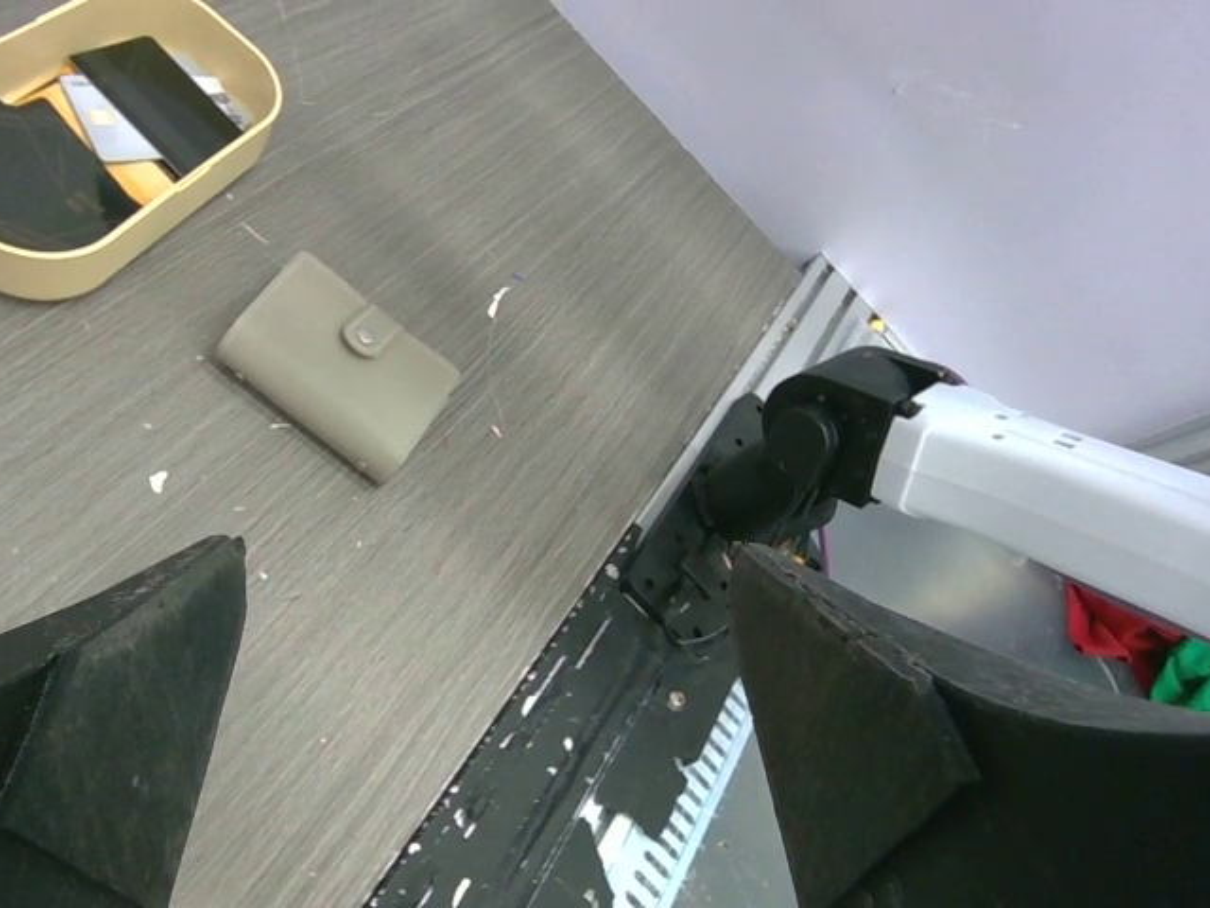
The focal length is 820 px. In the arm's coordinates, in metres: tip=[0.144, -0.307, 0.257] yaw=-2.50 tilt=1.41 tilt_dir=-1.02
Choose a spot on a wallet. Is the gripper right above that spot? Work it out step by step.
Wallet: at (318, 349)
Going straight down, the gripper lands at: (216, 755)
Gap right in the picture ≈ 0.011 m
Gap up in the picture ≈ 0.185 m
Picture right, in the arm's axes = (cos(yaw), sin(yaw)) = (cos(-2.50), sin(-2.50)) = (-0.801, -0.598)
Picture up, in the arm's axes = (-sin(yaw), cos(yaw)) = (0.598, -0.801)
Move = gap right × picture right + gap up × picture up = 0.011 × (-0.801, -0.598) + 0.185 × (0.598, -0.801) = (0.102, -0.155) m
Target = tip + move = (0.144, -0.307) + (0.102, -0.155) = (0.246, -0.462) m
Distance to move = √(0.102² + (-0.155)²) = 0.186 m
Lined up (within 0.02 m)? 0.186 ≥ 0.02, so no
